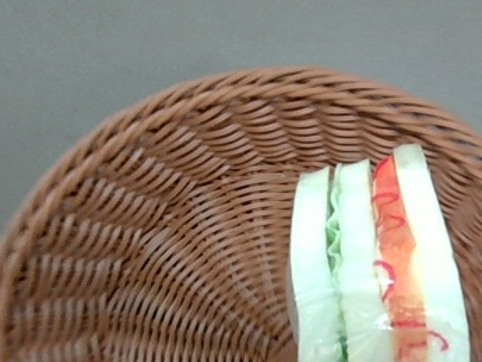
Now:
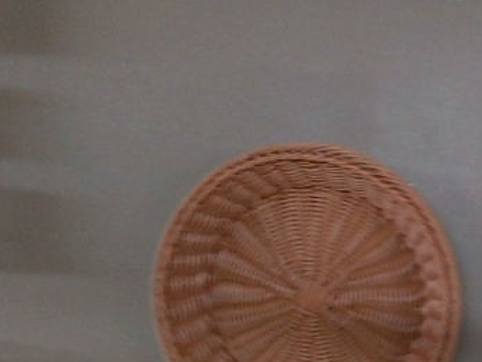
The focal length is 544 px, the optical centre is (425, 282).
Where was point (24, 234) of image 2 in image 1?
out of view
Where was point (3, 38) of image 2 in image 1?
out of view
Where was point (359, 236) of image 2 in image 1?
hidden
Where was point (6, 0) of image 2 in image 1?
out of view
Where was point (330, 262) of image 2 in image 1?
hidden
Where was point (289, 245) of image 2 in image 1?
hidden
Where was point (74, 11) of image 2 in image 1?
out of view
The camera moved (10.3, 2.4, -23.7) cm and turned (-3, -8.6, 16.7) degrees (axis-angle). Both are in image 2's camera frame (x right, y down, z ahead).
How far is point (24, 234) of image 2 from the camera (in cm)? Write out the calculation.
In image 1: out of view, so can't triangulate
Depth by eye ≈ 57.0 cm
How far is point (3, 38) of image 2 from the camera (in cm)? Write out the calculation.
In image 1: out of view, so can't triangulate
Depth by eye ≈ 54.9 cm
